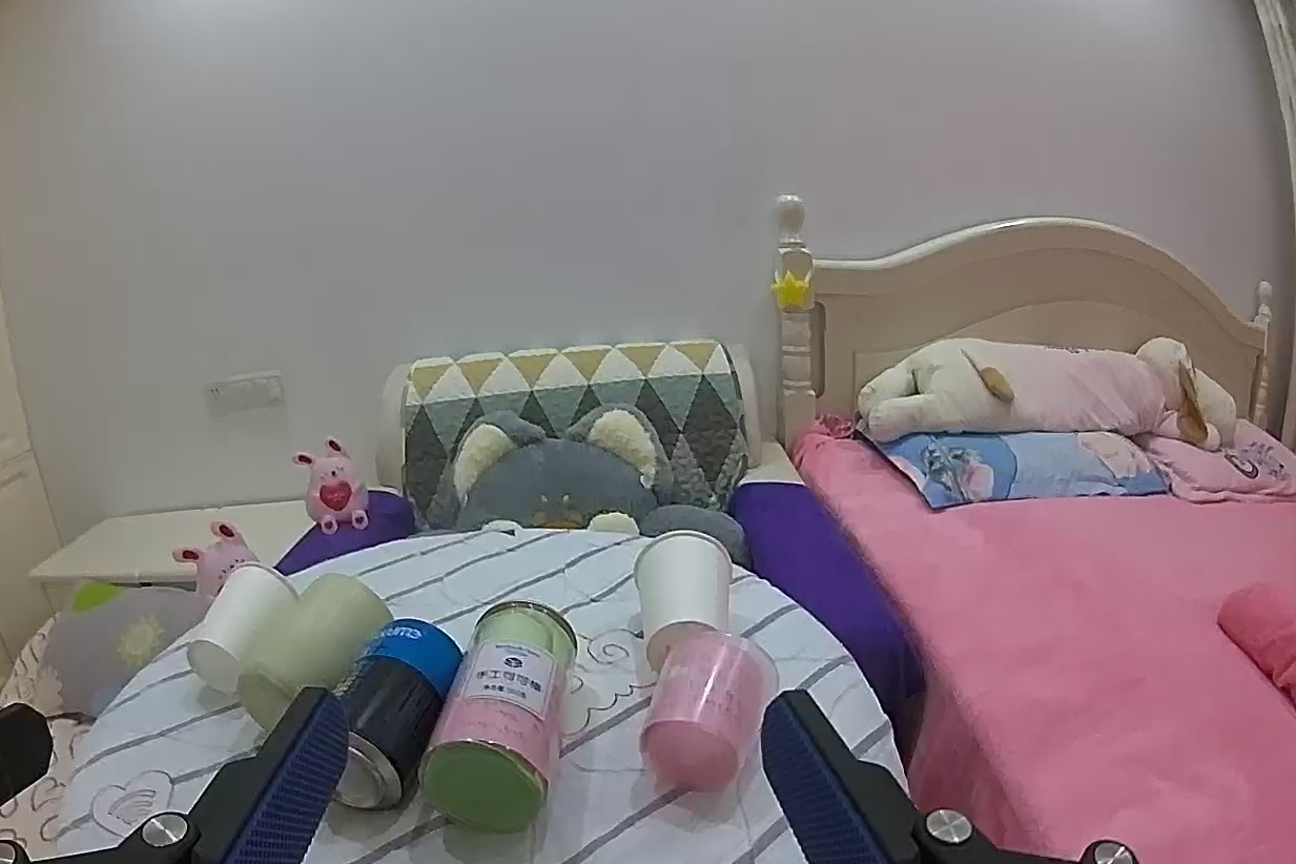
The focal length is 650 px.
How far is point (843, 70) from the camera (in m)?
0.988
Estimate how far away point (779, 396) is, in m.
1.283
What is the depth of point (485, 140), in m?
1.148
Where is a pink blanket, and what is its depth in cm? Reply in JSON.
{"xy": [1091, 703], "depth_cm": 47.2}
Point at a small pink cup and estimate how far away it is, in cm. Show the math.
Pixel: (718, 684)
Edge pixels: (674, 785), (737, 635)
Size in the image = √((737 - 674)² + (785 - 635)²) = 163 px
True size ≈ 8.5 cm
Distance from the camera = focal length · true size / size in the image = 650 · 8.5 / 163 = 33.9 cm
